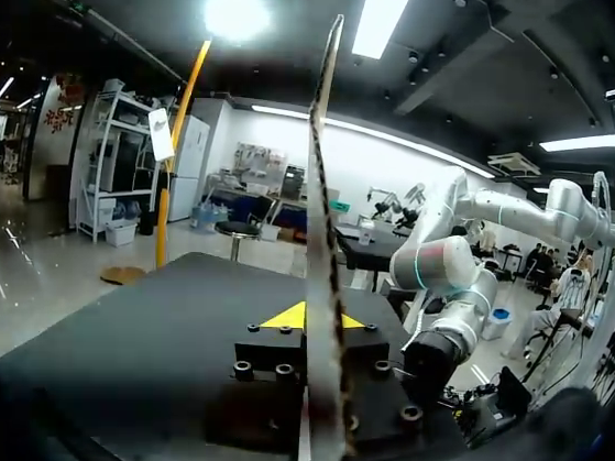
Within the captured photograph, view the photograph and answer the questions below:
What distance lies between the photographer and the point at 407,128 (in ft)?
14.238

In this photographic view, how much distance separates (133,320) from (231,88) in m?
5.356

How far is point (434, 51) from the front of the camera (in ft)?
6.789

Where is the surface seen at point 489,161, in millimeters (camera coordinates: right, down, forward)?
(3950, -1463, 3755)

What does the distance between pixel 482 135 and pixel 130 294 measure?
6085mm

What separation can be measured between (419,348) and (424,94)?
12.745 ft

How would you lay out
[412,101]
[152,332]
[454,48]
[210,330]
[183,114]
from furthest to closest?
[412,101]
[454,48]
[183,114]
[210,330]
[152,332]

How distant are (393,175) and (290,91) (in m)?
2.849

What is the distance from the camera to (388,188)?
4682 millimetres

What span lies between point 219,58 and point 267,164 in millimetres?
2494

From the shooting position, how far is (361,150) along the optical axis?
4.634 m

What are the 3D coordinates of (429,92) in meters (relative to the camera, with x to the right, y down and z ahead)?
(1.882, -2.108, 2.764)

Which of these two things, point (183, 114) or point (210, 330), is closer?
point (210, 330)

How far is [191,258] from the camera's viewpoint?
0.676 metres

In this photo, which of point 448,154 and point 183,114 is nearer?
point 183,114

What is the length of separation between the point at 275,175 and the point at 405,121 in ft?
10.049

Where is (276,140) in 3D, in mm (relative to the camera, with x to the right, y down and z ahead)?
(-674, -1943, 4728)

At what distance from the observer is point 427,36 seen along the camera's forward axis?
185.7 centimetres

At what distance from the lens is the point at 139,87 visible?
2.714 metres

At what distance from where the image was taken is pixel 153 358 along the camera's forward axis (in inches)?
10.14

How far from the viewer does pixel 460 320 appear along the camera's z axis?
11.69 inches

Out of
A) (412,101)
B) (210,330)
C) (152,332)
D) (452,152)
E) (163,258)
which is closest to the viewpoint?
(152,332)
